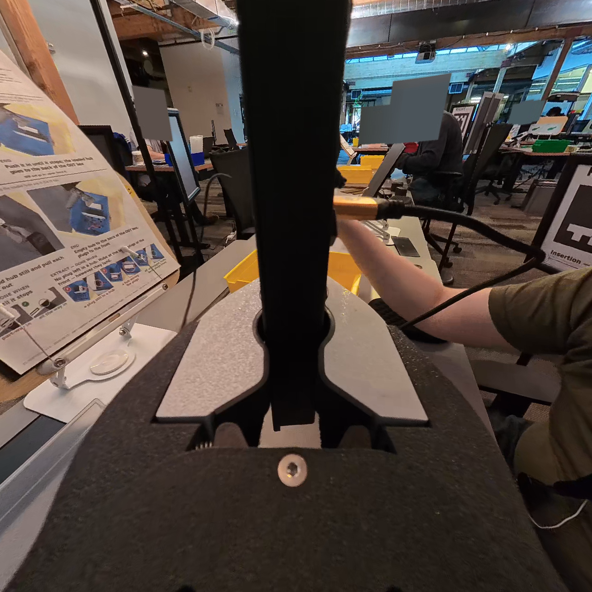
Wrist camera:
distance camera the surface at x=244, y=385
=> About 70 mm from the camera.
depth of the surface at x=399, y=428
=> Depth: 61 mm.
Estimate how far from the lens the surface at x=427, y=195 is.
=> Roughly 2005 mm.
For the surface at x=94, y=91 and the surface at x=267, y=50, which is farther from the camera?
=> The farther one is the surface at x=94, y=91.
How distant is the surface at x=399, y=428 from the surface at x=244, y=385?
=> Approximately 42 mm.
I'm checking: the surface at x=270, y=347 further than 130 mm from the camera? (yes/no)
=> No
